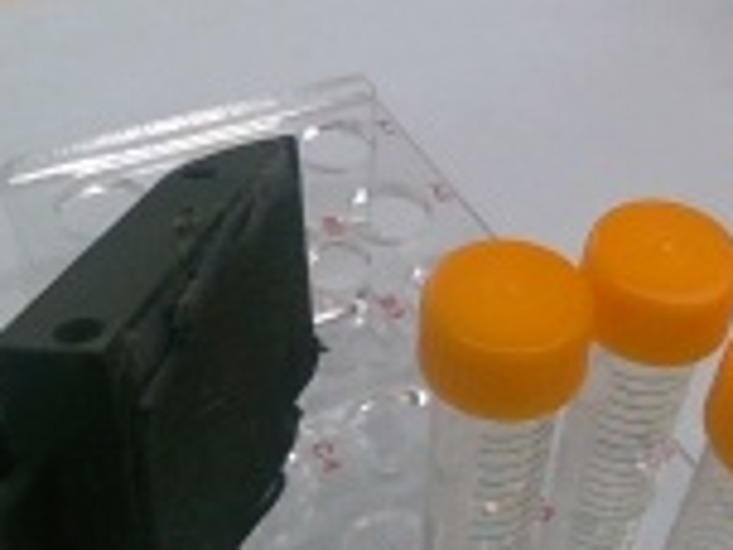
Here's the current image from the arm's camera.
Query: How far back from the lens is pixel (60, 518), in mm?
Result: 73 mm
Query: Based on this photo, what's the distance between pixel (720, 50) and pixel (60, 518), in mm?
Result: 368 mm
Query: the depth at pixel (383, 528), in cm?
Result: 16.4 cm
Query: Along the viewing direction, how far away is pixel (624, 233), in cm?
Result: 13.2 cm
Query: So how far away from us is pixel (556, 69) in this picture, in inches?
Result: 14.8 in
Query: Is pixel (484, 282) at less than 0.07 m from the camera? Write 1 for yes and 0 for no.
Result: 0
